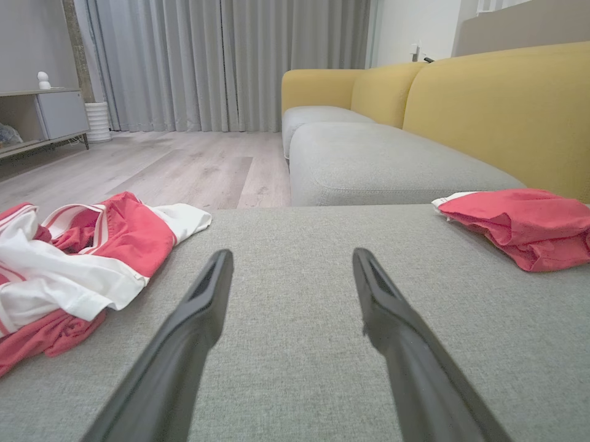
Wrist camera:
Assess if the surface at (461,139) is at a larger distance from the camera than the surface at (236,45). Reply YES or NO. NO
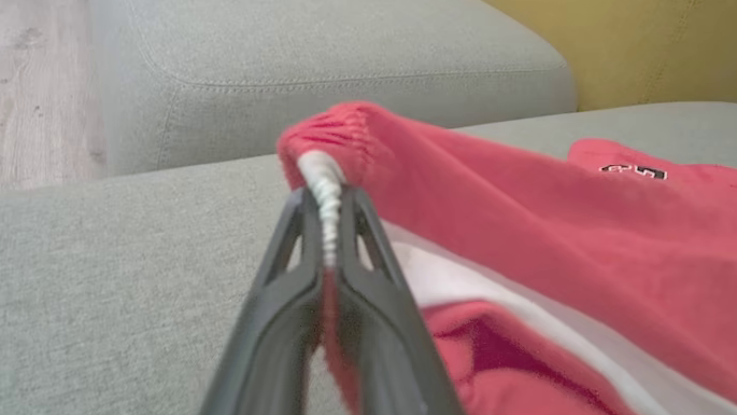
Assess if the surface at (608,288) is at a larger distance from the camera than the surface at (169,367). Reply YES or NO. NO
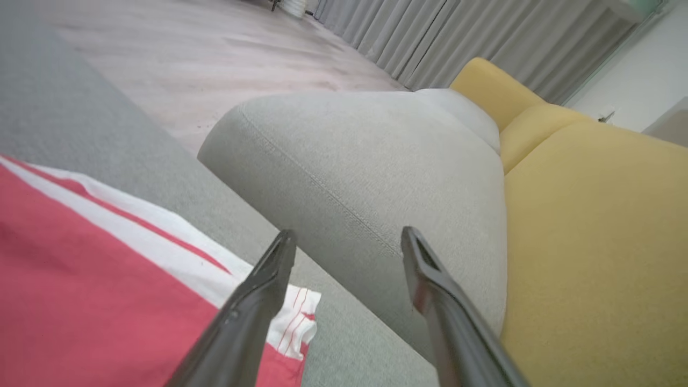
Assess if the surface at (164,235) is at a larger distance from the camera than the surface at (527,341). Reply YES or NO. NO
